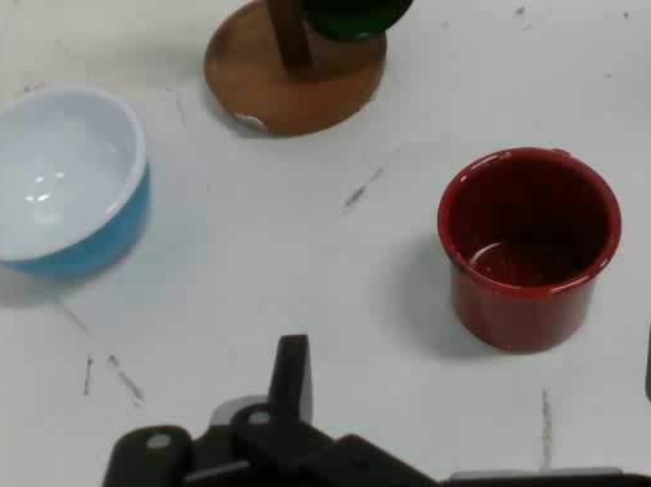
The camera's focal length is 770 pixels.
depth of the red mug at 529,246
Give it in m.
0.483 m
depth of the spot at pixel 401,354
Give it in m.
0.475 m
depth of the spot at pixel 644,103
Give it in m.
0.554 m
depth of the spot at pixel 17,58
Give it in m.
0.674 m
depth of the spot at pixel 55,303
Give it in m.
0.533 m
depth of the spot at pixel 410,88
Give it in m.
0.604 m
